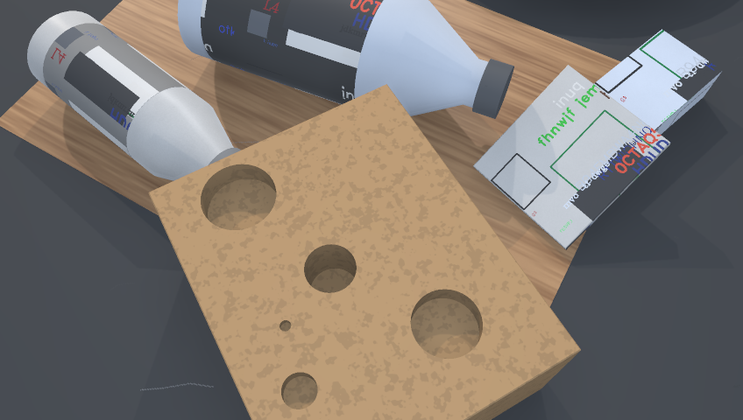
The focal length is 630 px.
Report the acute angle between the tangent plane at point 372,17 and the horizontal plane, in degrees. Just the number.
12

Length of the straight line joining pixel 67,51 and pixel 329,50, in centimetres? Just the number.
14

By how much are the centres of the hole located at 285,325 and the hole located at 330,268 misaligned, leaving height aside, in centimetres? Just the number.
3

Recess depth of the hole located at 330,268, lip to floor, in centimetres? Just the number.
3

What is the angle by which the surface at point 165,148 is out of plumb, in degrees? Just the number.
45

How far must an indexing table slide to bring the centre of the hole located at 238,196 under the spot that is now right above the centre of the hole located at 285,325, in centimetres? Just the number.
6

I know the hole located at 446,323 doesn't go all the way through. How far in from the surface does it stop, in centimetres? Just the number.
1

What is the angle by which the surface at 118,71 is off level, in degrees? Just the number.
3

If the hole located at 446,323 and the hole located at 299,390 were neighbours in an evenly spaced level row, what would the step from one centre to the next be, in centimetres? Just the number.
6

